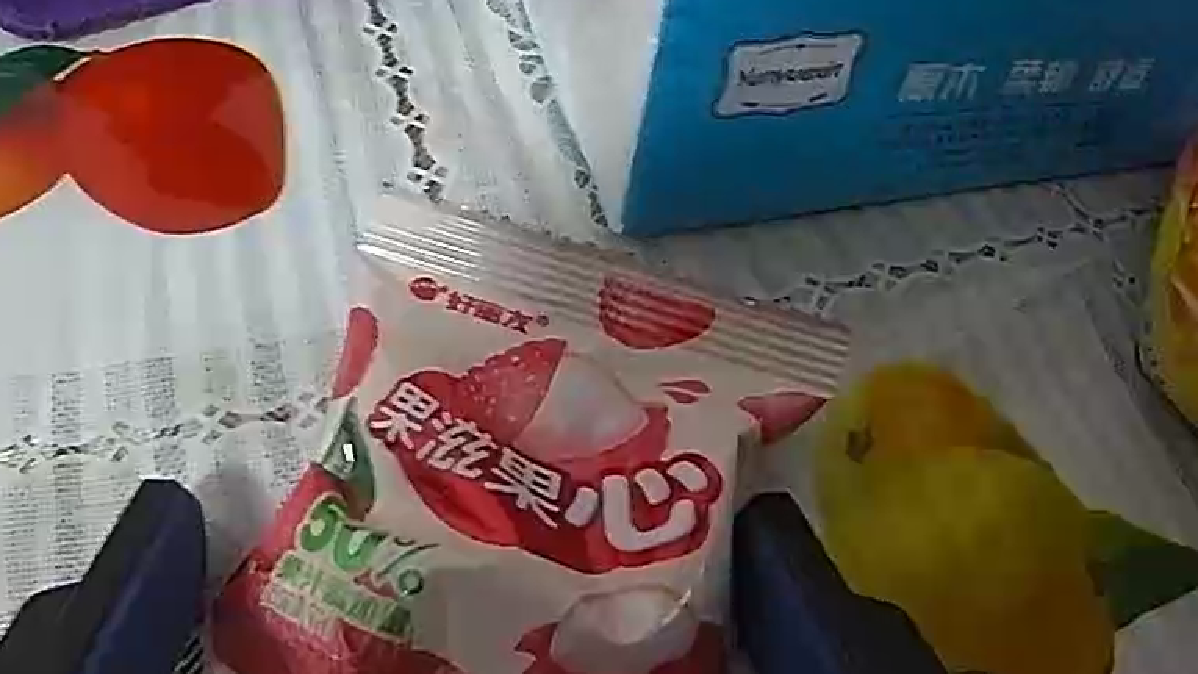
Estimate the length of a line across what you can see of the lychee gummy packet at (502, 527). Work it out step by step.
True size ≈ 5.0 cm
Endpoints: (303, 468), (729, 595)
Size in pixels = √((729 - 303)² + (595 - 468)²) = 445 px
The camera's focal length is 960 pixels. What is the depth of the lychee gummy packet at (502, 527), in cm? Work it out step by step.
Depth = focal length × true size / size in pixels = 960 × 5.0 / 445 = 10.8 cm
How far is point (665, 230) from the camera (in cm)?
15.1
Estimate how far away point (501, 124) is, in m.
0.170
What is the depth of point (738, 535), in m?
0.106
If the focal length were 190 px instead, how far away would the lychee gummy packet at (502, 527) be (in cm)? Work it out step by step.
Depth = focal length × true size / size in pixels = 190 × 5.0 / 445 = 2.1 cm
